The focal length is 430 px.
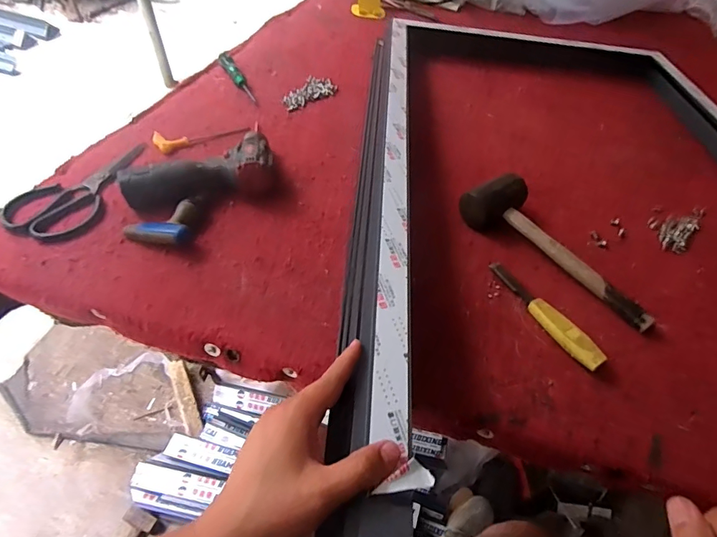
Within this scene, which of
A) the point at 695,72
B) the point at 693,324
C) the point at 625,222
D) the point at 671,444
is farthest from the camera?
the point at 695,72

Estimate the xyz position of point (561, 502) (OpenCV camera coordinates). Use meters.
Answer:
(0.551, 0.636, 1.071)

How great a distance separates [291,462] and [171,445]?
3.403 feet

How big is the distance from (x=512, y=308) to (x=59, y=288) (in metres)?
0.56

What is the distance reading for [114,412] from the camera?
133.1cm

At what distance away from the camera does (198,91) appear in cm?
87.9

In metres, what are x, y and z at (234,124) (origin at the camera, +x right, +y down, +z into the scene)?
(-0.217, -0.258, 0.824)

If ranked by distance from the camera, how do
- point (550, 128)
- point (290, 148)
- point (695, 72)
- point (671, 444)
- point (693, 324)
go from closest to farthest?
point (671, 444), point (693, 324), point (290, 148), point (550, 128), point (695, 72)

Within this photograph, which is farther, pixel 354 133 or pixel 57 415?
pixel 57 415

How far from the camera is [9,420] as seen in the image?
4.400 ft

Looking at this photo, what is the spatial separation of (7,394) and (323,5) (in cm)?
142.9

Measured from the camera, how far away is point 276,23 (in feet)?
3.66

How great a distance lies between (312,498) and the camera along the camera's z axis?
11.10 inches

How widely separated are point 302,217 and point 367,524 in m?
0.44

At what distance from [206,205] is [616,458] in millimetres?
607

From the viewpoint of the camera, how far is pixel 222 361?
0.53m

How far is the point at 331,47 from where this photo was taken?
105.6 cm

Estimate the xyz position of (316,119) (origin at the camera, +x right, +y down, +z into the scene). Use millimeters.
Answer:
(-73, -279, 839)

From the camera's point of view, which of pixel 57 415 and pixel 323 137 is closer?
pixel 323 137

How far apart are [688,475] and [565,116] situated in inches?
30.48

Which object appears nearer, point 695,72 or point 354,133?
point 354,133

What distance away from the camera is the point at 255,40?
3.428 ft

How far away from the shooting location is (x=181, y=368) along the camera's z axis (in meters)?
1.37
